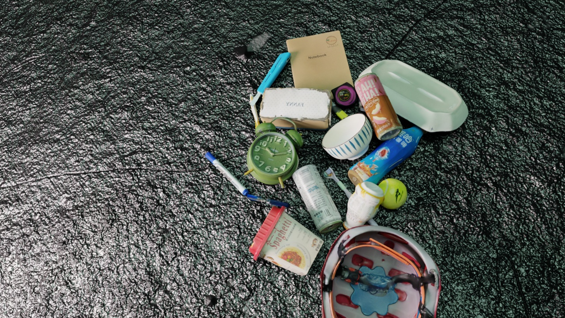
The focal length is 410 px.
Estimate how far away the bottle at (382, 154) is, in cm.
90.7
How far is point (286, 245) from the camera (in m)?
0.772
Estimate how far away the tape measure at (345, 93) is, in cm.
98.6
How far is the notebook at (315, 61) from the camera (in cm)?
105.3
